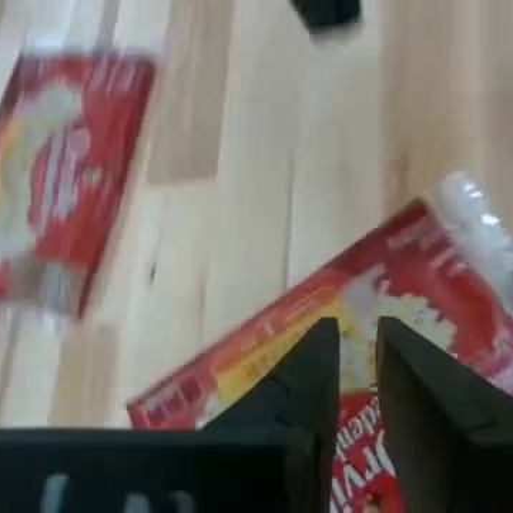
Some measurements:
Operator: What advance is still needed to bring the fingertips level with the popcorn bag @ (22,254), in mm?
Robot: 143
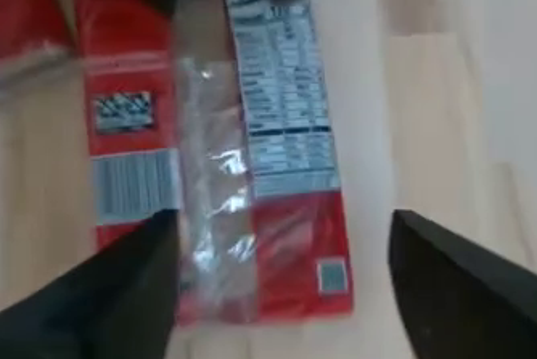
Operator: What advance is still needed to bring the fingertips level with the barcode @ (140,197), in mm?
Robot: 72
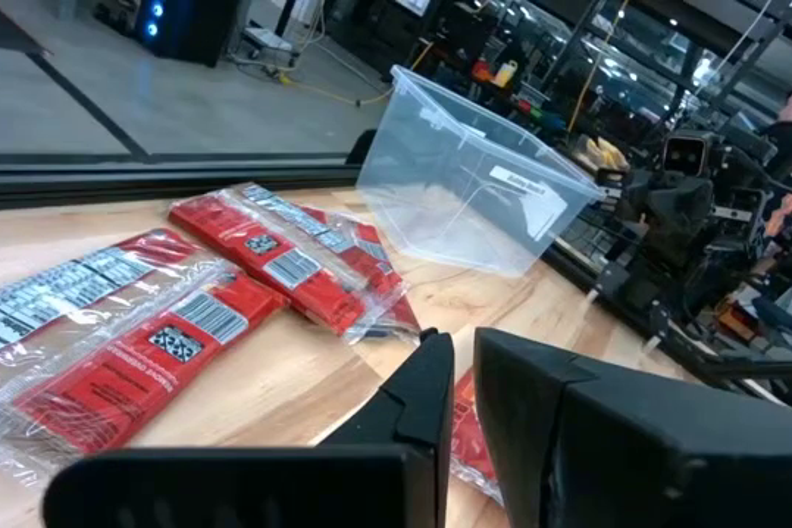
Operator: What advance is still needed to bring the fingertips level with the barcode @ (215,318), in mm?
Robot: 162
